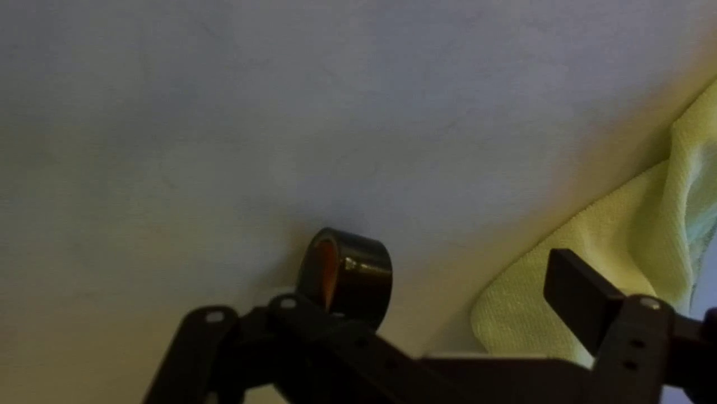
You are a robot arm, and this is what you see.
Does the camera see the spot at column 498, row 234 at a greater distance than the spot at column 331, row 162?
Yes
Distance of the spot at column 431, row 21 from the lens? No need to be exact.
Approximately 18 centimetres
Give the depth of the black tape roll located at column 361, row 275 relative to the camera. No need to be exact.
Approximately 17 centimetres
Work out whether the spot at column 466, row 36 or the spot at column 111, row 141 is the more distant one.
The spot at column 466, row 36
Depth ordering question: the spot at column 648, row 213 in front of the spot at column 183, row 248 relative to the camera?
No
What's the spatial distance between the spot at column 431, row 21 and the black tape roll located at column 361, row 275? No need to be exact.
Approximately 12 centimetres
